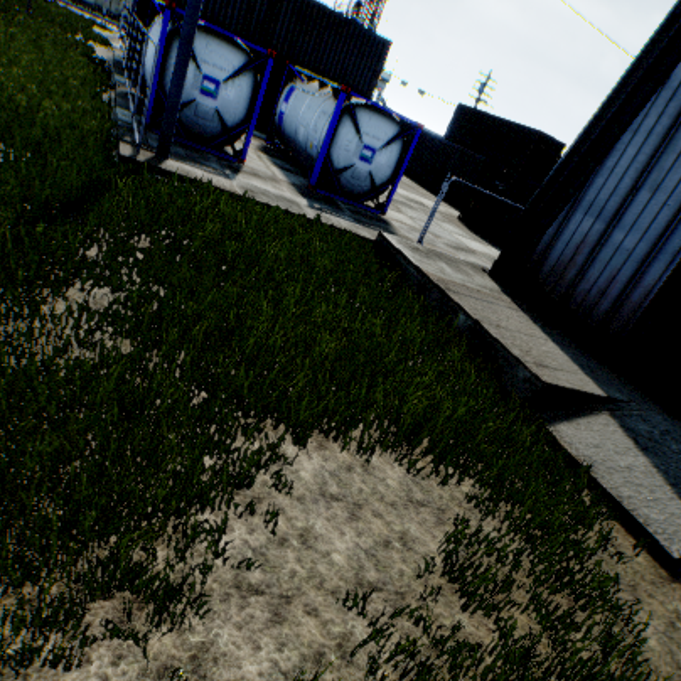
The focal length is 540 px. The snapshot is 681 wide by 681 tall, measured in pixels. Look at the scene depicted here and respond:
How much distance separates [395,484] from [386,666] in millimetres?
2156

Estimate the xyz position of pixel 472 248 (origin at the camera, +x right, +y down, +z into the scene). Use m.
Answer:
(5.08, -3.35, 21.46)

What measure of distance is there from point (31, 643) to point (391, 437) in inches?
154

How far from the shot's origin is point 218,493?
400cm

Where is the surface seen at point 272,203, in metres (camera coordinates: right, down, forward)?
(-1.71, -3.32, 14.18)

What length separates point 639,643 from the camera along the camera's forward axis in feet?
14.2

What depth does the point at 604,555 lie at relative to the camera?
5757mm

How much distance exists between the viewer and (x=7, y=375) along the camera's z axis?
4.34 m

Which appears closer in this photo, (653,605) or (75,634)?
(75,634)

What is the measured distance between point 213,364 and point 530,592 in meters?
3.81

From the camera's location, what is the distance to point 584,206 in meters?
12.8

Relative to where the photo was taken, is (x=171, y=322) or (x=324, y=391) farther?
(x=171, y=322)

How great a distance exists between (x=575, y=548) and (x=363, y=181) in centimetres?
1539

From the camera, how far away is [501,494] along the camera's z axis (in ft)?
19.3

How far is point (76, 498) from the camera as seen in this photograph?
11.4ft

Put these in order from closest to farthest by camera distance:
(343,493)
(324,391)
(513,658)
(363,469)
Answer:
(513,658) → (343,493) → (363,469) → (324,391)

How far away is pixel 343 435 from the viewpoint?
5.67 meters

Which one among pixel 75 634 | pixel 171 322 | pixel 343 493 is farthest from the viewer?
pixel 171 322

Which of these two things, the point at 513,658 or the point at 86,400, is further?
the point at 86,400

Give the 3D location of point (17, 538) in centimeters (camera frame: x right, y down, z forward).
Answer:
(-189, 117, 301)

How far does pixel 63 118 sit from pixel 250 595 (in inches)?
492

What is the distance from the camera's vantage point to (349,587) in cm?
393

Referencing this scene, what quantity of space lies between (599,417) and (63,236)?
8112 millimetres
